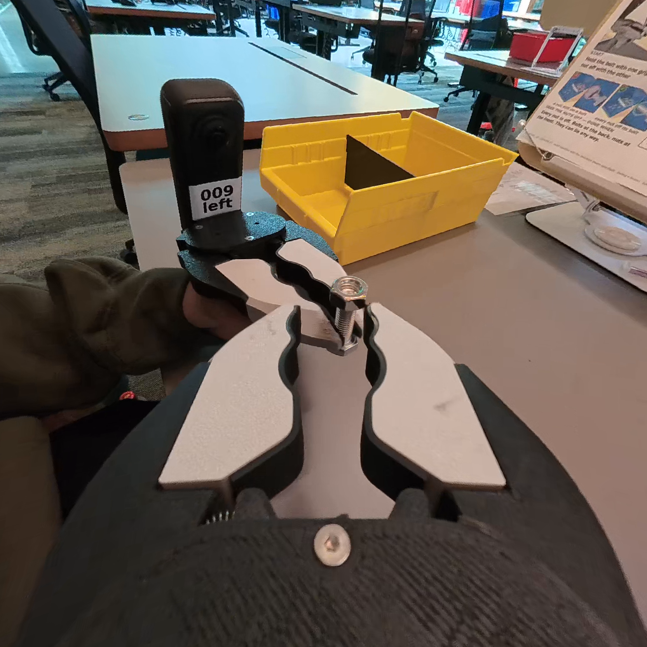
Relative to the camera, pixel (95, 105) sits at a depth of 873 millimetres.
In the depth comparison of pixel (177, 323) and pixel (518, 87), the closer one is pixel (177, 323).
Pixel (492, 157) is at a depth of 447 millimetres.
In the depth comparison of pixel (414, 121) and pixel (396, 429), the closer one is pixel (396, 429).
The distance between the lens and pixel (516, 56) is 1829 millimetres.
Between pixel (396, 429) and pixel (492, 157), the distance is 511 millimetres.
